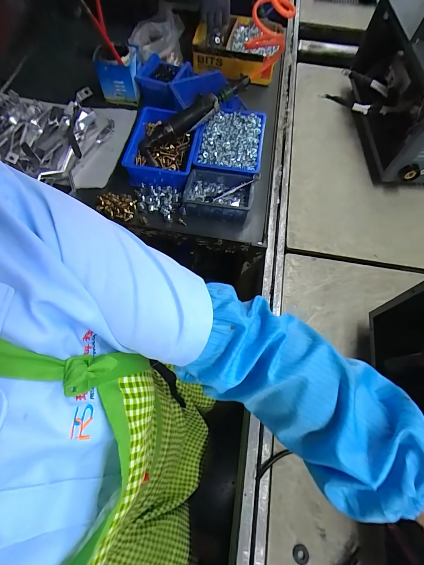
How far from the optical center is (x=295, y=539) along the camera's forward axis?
40.5cm

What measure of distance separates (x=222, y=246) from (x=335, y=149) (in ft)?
1.438

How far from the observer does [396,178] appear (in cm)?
64.5

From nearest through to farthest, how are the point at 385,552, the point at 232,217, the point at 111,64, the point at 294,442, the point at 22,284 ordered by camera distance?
the point at 22,284 < the point at 294,442 < the point at 385,552 < the point at 232,217 < the point at 111,64

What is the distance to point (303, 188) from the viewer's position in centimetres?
67.9

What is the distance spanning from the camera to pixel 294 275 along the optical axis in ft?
1.920

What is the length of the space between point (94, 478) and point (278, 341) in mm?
185

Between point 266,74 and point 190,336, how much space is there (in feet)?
2.878

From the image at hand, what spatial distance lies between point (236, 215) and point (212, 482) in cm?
103.2

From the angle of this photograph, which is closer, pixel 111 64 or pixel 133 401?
pixel 133 401

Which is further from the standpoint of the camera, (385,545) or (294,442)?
(385,545)

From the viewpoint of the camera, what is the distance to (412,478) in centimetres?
19.9

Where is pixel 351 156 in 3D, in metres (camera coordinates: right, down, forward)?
(0.366, -0.330, 0.728)

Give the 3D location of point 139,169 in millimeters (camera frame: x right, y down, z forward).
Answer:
(-157, -245, 604)

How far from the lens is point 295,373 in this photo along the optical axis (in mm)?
234

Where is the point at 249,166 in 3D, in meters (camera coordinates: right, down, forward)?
(0.083, -0.254, 0.610)

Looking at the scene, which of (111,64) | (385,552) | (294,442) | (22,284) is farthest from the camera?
(111,64)

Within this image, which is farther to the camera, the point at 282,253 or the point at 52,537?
the point at 282,253

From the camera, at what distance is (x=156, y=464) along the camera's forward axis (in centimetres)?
45.5

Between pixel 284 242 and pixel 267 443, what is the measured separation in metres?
0.396

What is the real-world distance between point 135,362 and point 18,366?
111mm

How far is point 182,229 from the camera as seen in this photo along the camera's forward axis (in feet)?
1.999

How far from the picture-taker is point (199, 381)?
25.3 centimetres
